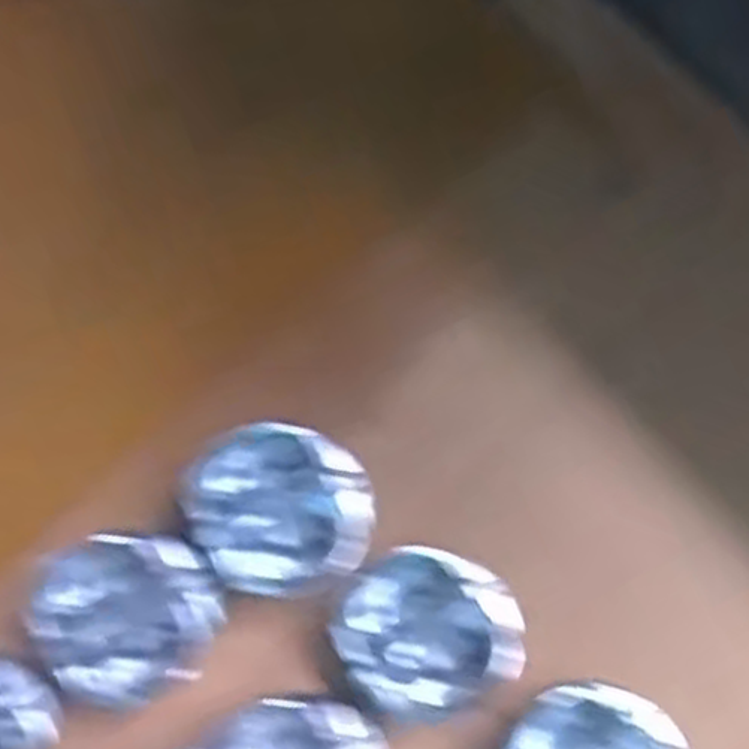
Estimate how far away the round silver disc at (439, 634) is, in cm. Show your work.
Edges: (327, 630), (525, 630)
True span ≈ 10.3 cm
Span in pixels = 525 - 327 = 198 px
Focal length ≈ 1180 px
Depth = focal length × true span / span in pixels = 1180 × 10.3 / 198 = 61.4 cm
